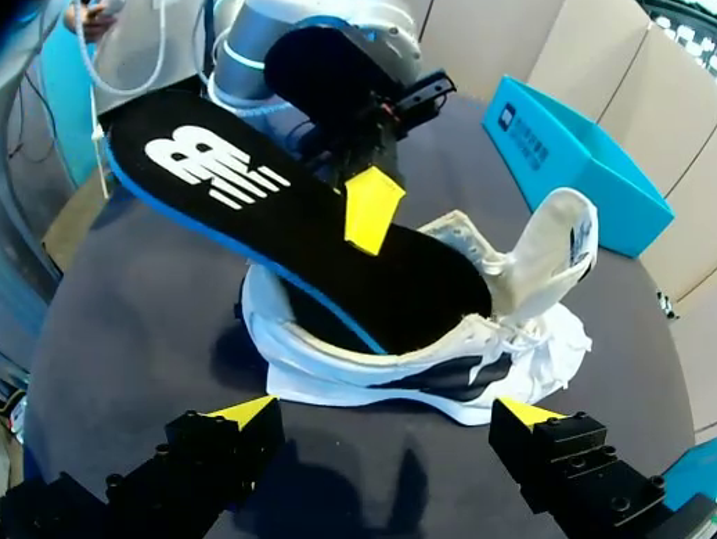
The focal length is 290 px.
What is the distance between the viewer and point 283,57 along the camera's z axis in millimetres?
145

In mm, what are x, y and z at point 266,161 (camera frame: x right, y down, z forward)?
(-40, -46, 114)

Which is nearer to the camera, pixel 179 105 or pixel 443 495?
pixel 179 105

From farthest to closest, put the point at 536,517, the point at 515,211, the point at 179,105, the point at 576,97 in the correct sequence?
the point at 576,97 → the point at 515,211 → the point at 536,517 → the point at 179,105

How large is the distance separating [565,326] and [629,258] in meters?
0.42

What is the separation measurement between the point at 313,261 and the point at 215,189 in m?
0.05

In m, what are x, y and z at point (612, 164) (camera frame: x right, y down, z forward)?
(0.569, -0.264, 0.447)

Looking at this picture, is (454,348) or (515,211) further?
(515,211)

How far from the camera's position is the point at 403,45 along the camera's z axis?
0.20 m

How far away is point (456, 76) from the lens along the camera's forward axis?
1.41 m

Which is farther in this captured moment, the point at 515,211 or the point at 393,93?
the point at 515,211

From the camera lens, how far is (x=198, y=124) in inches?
3.70

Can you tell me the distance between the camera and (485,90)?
1412 millimetres

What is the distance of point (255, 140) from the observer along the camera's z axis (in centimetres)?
11.3

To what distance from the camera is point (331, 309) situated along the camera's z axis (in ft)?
0.40

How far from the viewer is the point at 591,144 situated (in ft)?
1.67

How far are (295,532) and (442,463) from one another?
12.4 centimetres

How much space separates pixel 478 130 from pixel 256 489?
0.70m

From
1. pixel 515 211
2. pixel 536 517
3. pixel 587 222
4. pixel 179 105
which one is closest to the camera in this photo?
pixel 179 105

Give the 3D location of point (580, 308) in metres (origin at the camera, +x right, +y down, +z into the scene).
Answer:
(0.284, 0.044, 0.294)

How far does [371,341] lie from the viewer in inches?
5.29

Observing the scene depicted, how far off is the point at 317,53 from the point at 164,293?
0.786ft

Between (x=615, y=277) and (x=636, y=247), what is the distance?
123 mm
